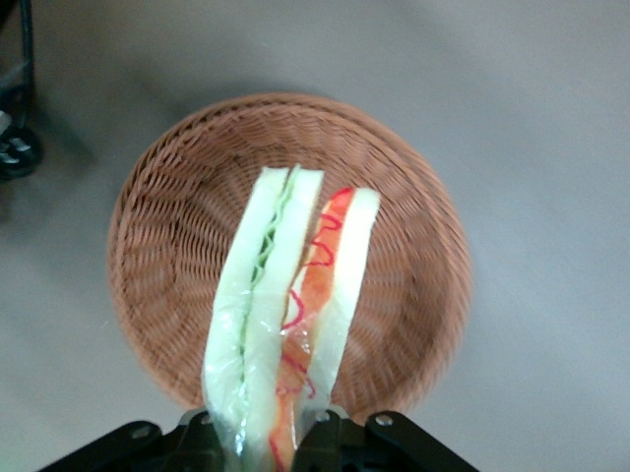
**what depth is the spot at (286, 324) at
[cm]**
Close to 13.7 cm.

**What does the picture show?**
A black gripper is at a clear-wrapped sandwich and hot dog over a round wicker basket on a grey surface.

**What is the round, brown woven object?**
Basket

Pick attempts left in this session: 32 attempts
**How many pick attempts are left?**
32 attempts

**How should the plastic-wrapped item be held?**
Gently, without squeezing it

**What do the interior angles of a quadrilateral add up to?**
They add up to 360 degrees.

